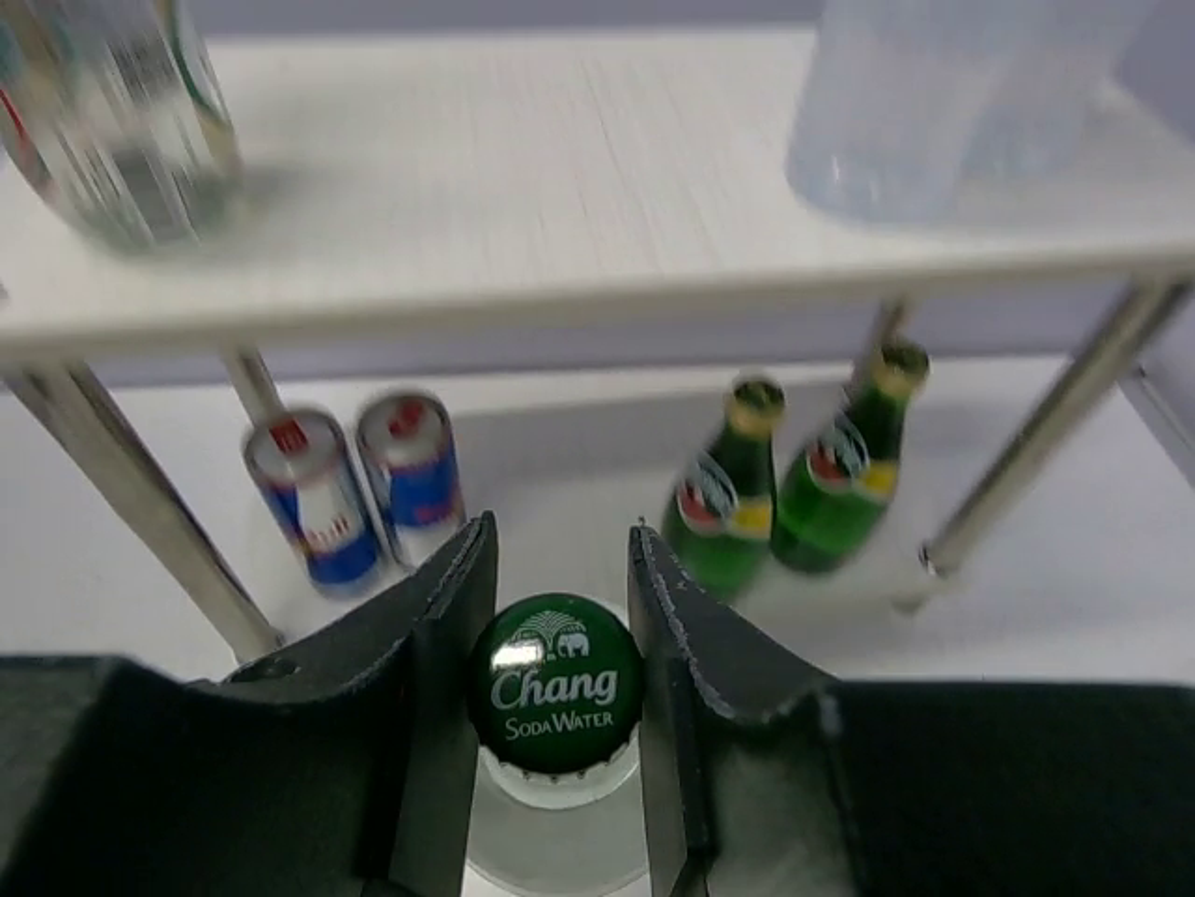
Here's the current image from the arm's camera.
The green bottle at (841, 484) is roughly 0.051m across.
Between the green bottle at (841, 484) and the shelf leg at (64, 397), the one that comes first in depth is the shelf leg.
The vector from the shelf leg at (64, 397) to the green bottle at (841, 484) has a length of 0.371m.
